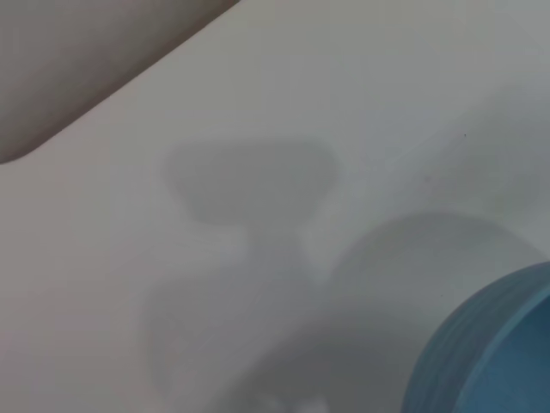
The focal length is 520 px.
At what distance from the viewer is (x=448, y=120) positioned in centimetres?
32.5

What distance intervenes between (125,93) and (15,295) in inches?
5.66

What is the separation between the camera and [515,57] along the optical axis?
0.334 metres

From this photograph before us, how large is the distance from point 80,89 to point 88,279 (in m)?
0.144

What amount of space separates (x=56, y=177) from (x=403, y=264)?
0.221 m

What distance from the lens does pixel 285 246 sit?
0.309 m

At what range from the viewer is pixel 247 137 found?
1.091 ft

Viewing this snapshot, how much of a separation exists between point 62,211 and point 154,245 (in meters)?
0.064

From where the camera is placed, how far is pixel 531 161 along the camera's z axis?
1.025 feet

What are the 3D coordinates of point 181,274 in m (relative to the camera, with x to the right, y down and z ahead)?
(-0.052, 0.039, 0.309)

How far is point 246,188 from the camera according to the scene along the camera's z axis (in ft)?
1.056

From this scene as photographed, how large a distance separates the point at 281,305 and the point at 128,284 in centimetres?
9.1

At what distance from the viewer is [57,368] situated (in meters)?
0.298

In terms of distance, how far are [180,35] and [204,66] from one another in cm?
6.2

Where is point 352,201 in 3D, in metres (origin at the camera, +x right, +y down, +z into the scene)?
(0.050, -0.004, 0.314)

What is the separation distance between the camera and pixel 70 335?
0.303 m

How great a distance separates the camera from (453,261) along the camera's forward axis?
11.74 inches

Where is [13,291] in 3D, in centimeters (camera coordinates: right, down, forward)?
(-15.2, 4.9, 31.4)
